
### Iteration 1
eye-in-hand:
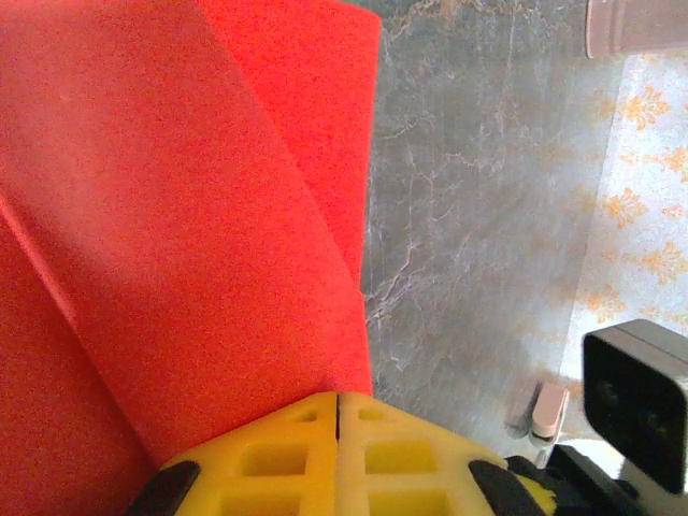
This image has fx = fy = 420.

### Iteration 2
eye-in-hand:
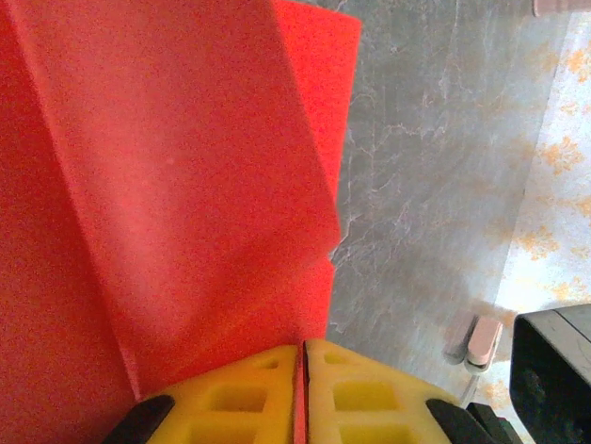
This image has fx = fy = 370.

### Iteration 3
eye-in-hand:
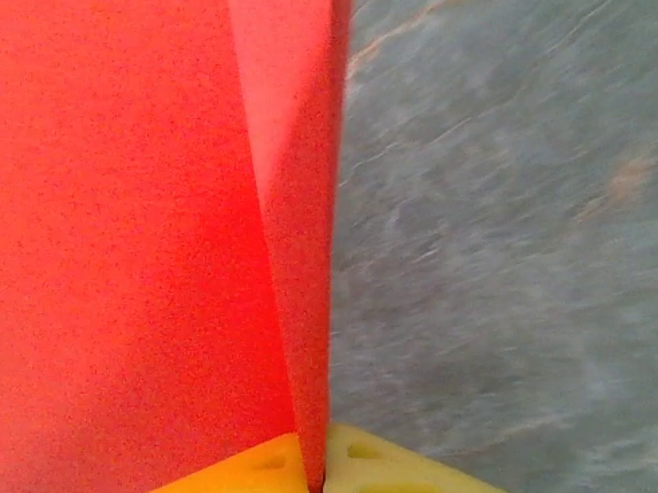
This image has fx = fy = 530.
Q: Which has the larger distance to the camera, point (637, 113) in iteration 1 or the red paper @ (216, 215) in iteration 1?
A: point (637, 113) in iteration 1
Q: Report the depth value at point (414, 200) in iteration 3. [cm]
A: 20.1 cm
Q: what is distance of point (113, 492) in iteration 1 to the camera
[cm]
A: 6.1 cm
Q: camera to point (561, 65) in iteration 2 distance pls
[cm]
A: 56.9 cm
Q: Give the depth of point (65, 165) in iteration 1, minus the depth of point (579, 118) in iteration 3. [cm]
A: -14.3 cm
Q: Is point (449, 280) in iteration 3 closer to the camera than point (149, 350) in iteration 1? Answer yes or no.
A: no
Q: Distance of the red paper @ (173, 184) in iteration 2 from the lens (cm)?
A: 6.1 cm
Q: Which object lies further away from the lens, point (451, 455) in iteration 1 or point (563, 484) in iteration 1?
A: point (563, 484) in iteration 1
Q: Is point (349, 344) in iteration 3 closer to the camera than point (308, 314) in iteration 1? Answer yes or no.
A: no
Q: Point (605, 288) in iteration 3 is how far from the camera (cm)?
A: 17.6 cm
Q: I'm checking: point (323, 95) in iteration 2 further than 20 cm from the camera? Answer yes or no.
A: no
